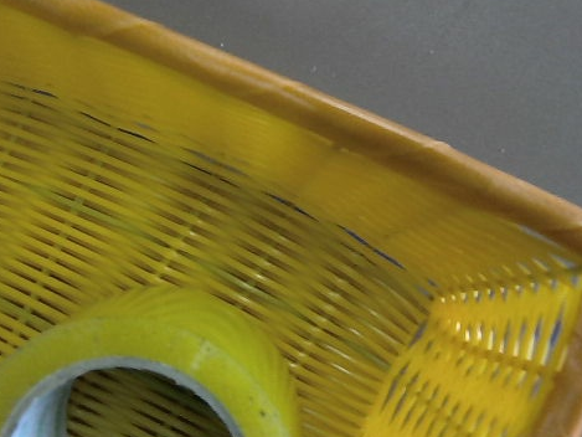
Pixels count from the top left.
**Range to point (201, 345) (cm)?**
16.8 centimetres

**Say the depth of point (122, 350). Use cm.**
16.9 centimetres

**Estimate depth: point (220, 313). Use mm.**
199 millimetres

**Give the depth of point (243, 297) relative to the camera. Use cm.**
21.9 centimetres

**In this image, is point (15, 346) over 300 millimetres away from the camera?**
no

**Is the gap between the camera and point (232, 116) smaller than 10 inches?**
yes

